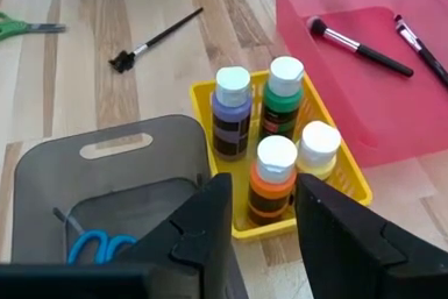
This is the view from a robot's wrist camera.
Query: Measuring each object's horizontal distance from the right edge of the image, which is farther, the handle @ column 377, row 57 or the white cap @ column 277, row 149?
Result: the white cap
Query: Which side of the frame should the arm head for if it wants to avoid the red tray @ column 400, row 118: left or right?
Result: left
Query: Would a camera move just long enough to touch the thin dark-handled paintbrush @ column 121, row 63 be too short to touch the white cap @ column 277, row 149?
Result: no
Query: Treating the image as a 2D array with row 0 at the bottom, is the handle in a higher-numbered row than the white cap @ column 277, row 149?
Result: yes
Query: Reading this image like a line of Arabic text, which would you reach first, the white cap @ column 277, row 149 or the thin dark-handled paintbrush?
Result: the white cap
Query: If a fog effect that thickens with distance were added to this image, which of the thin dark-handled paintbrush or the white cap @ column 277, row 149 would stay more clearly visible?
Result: the white cap
